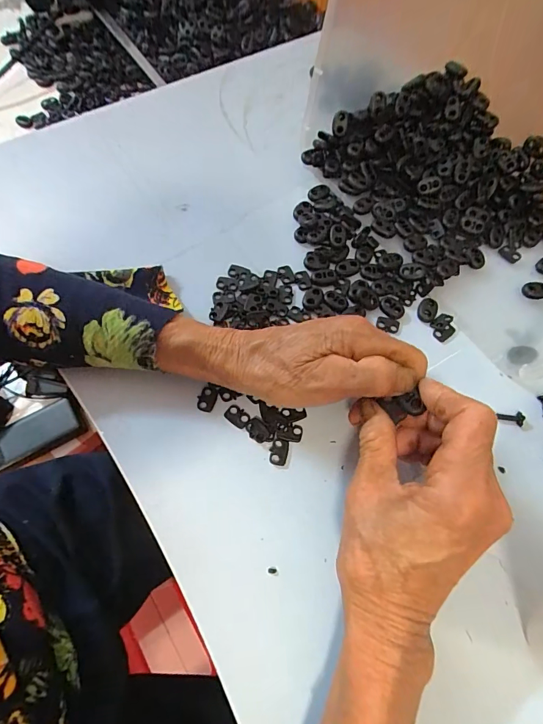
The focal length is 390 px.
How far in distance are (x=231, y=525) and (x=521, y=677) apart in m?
0.188

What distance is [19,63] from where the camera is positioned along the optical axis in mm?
578

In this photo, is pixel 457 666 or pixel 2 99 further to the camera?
pixel 2 99

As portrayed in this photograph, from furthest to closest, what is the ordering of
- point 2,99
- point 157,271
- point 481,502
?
point 2,99, point 157,271, point 481,502

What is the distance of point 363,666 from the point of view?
0.169 meters

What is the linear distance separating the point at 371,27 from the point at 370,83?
2.65 inches

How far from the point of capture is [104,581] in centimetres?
34.3

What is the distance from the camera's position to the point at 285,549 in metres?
0.245

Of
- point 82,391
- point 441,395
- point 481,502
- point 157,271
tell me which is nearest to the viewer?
point 481,502

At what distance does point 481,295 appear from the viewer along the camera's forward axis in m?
0.322

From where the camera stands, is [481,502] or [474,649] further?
[474,649]

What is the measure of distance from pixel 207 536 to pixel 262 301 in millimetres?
180

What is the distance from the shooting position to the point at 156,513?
254 millimetres

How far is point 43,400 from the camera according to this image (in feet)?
2.434

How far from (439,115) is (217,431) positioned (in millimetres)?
349

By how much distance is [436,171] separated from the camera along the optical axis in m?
0.357

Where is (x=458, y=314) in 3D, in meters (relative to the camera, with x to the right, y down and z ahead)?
(0.152, -0.038, 0.315)

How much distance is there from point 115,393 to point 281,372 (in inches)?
5.66

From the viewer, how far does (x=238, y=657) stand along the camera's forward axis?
222 mm

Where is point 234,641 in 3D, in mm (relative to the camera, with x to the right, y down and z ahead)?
(-22, 167, 225)

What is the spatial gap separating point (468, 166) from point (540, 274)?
117 millimetres

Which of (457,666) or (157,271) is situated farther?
(157,271)

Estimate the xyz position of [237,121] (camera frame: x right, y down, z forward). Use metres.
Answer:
(-0.034, -0.244, 0.414)
